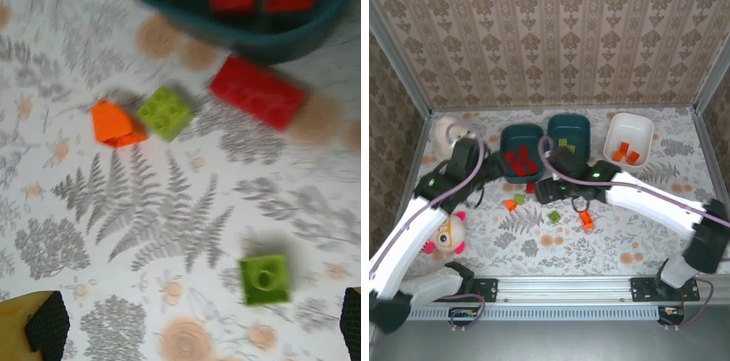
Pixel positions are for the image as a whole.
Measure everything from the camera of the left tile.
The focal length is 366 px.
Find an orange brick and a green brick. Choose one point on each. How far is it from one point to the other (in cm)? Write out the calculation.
Orange brick: at (114, 123), depth ≈ 27.6 cm
Green brick: at (166, 112), depth ≈ 28.0 cm
Gap in the image plane ≈ 4.0 cm
Depth gap = 28.0 − 27.6 = 0.4 cm
Distance = √(gap in the image plane² + depth gap²) = √(4.0² + 0.4²) = 4.0 cm
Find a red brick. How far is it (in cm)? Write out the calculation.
Position in the image: (258, 91)
Edge pixels: (219, 70), (297, 113)
Apparent size = √((297 − 219)² + (113 − 70)²) = 89 px
Actual size ≈ 6.6 cm
Distance = focal length × actual size / apparent size = 366 × 6.6 / 89 = 27.1 cm
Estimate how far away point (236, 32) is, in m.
0.225
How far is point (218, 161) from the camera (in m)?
0.284
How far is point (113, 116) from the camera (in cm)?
27.7
